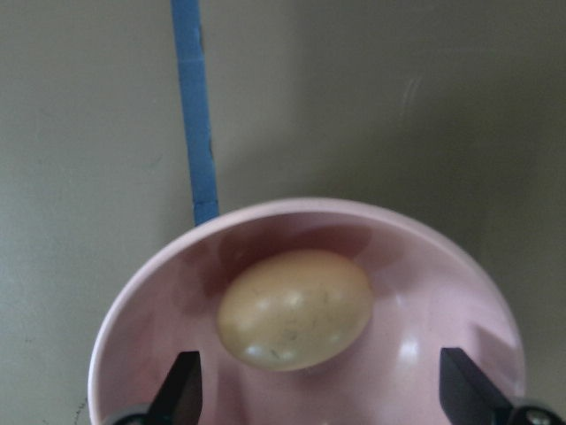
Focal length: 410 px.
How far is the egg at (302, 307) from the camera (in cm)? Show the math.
Actual size ≈ 5.9 cm
Edges: (219, 335), (370, 285)
Apparent size = √((370 − 219)² + (335 − 285)²) = 159 px
Depth = focal length × actual size ÷ apparent size = 410 × 5.9 ÷ 159 = 15.2 cm
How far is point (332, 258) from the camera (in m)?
0.15
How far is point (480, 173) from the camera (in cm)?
16.7
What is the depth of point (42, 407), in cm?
19.2
